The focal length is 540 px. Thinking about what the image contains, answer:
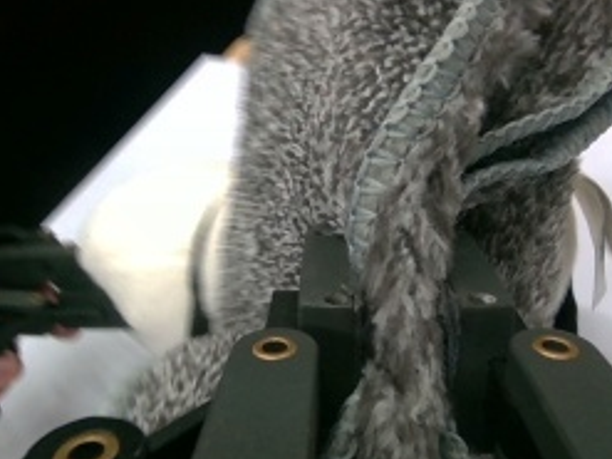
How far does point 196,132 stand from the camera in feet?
1.733

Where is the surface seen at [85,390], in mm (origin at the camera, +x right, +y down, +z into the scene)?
(-151, 111, 380)

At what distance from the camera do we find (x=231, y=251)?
13.5cm

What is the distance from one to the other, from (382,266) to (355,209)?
1.0cm

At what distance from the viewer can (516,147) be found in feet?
0.309

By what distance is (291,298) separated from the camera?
9.2 cm

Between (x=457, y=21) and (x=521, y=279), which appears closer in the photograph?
(x=457, y=21)

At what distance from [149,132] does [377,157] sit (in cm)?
52.8

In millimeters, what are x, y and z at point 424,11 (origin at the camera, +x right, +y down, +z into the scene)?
(20, -36, 89)

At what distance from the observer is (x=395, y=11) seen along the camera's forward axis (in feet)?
0.298

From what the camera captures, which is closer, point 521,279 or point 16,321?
point 521,279

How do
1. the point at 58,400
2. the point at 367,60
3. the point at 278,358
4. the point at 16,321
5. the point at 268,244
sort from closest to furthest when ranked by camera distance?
the point at 278,358 < the point at 367,60 < the point at 268,244 < the point at 16,321 < the point at 58,400

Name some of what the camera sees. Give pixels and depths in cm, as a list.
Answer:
- pale label tag [600, 231]: 26.2 cm

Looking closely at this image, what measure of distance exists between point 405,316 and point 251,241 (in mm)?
60

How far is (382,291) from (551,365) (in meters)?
0.025

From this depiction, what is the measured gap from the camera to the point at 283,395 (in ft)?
0.206

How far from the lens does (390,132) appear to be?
8.3cm

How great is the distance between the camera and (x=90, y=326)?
26.1 centimetres
